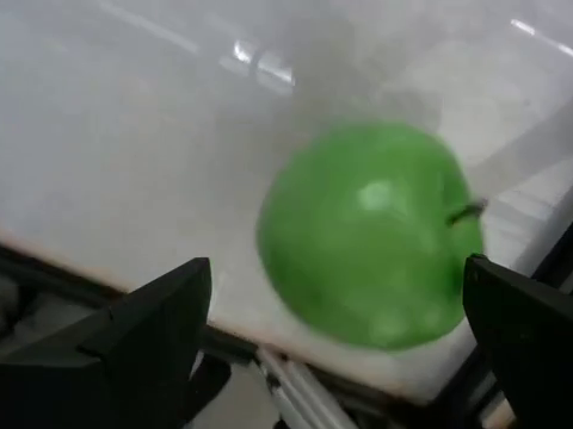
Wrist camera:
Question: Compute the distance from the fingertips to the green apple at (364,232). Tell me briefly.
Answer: Around 1.4 cm to the green apple at (364,232).

